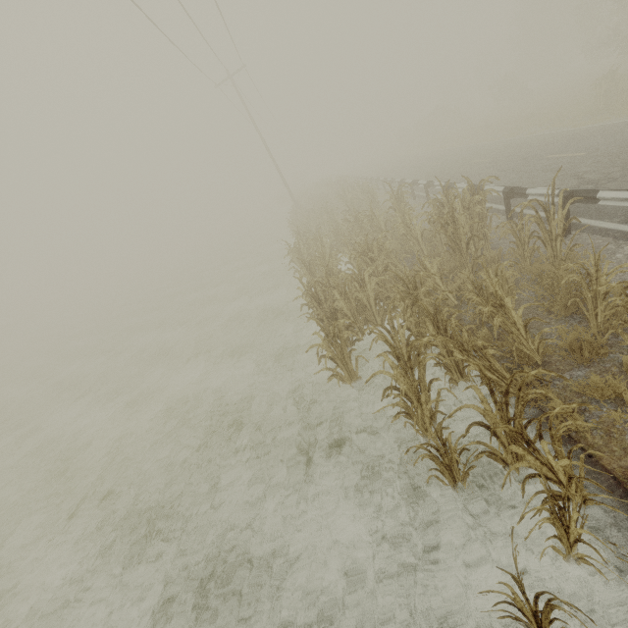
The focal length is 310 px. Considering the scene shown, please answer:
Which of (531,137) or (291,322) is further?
(531,137)

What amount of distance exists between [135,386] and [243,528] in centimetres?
911

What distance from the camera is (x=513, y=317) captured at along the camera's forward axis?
4.17m

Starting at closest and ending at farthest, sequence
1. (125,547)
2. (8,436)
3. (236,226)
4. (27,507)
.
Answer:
(125,547), (27,507), (8,436), (236,226)

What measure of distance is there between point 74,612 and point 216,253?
34.6 metres

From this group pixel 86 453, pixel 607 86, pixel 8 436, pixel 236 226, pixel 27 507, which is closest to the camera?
pixel 27 507

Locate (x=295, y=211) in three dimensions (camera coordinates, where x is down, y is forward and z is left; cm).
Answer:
(-777, 2380, 138)

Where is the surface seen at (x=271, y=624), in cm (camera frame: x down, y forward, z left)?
(359, 362, 49)

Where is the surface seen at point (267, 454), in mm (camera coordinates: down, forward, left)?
(2666, 5945, 883)

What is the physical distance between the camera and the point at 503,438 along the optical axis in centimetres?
352

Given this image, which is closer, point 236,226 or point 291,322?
point 291,322

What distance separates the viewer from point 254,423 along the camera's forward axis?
692 cm

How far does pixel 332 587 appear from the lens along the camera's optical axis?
3.68 metres

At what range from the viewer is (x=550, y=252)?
561 cm

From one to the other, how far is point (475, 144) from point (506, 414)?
25.4 m

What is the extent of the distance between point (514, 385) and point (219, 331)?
11.2 m

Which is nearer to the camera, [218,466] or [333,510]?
[333,510]

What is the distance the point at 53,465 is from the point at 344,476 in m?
9.52

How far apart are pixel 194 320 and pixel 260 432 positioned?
11194mm

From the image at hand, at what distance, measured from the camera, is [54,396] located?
1523cm

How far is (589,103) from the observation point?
18.3 meters
